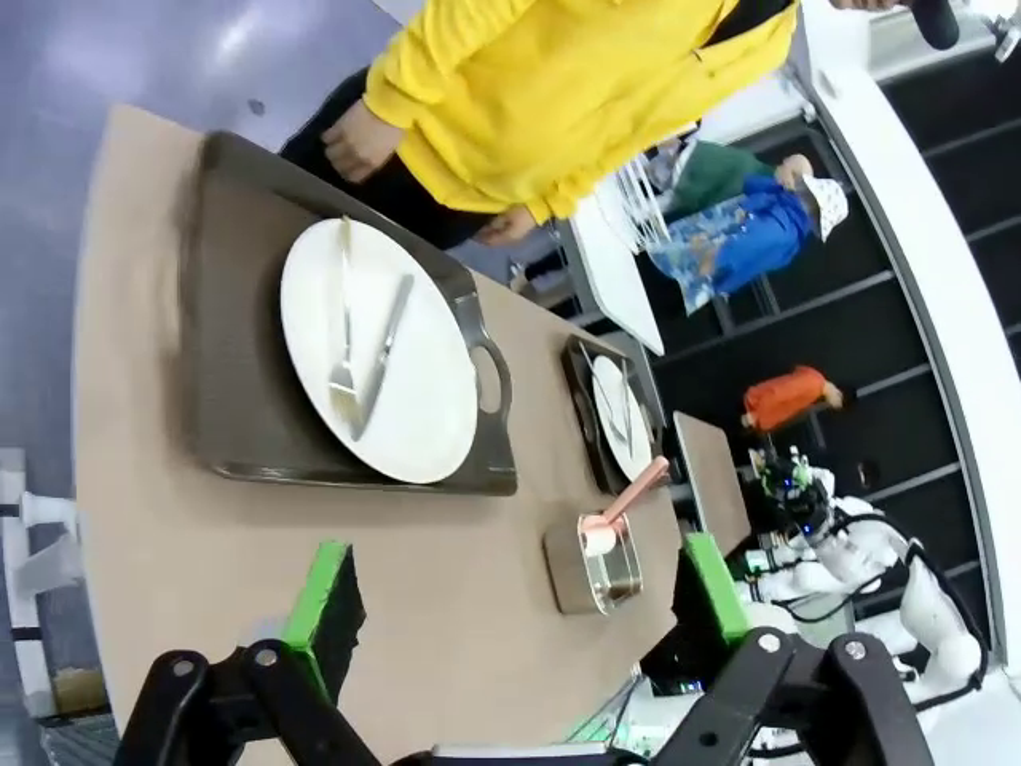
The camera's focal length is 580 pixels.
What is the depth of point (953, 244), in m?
3.239
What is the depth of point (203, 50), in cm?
157.9
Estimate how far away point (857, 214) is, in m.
3.736
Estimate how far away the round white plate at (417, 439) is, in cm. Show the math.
Real span ≈ 25.2 cm
Opposite edges: (315, 225), (441, 477)
Span in pixels = √((441 - 315)² + (477 - 225)²) = 282 px
Distance from the camera = focal length × real span / span in pixels = 580 × 25.2 / 282 = 51.8 cm
